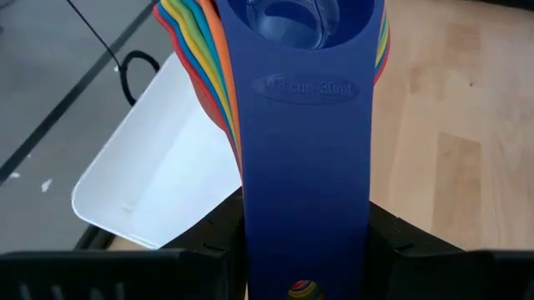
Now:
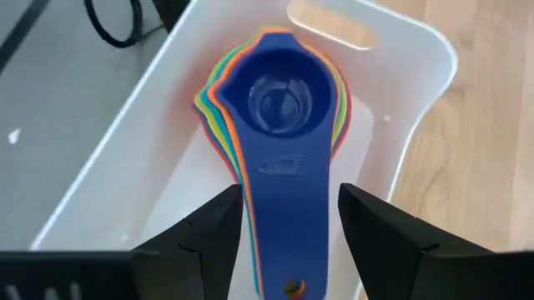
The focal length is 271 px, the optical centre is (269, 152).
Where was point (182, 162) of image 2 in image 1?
[161, 177]
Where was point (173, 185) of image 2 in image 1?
[153, 191]
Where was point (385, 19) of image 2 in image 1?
hidden
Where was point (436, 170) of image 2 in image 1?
hidden
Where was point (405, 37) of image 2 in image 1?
hidden
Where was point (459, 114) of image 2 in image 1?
hidden
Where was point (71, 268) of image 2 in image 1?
on the gripper
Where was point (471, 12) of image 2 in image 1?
hidden
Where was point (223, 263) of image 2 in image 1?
on the gripper
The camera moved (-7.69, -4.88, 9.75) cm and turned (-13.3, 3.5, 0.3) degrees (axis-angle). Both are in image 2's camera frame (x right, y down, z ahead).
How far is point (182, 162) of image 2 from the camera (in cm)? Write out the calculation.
Match in image 1: (161, 177)
Lens distortion: small
Without the rotation = (161, 177) rotated by (13.3, -3.5, -0.3) degrees = (141, 114)
Disparity in y = 114 − 162 = -48 px
Pixels from centre = 114 − 152 = -38 px
Depth = (focal length × move down − pixels from centre × move ahead) ÷ disparity = (271 × (-4.88) − (-38) × 9.75) ÷ (-48) = (-1322.48 − (-370.5)) ÷ (-48) = -951.98 ÷ (-48) = 19.8 cm
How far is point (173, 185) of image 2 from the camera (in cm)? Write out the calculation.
Match in image 1: (153, 191)
Lens distortion: small
Without the rotation = (153, 191) rotated by (13.3, -3.5, -0.3) degrees = (134, 129)
Disparity in y = 129 − 185 = -56 px
Pixels from centre = 129 − 152 = -23 px
Depth = (focal length × move down − pixels from centre × move ahead) ÷ disparity = (271 × (-4.88) − (-23) × 9.75) ÷ (-56) = (-1322.48 − (-224.25)) ÷ (-56) = -1098.23 ÷ (-56) = 19.6 cm
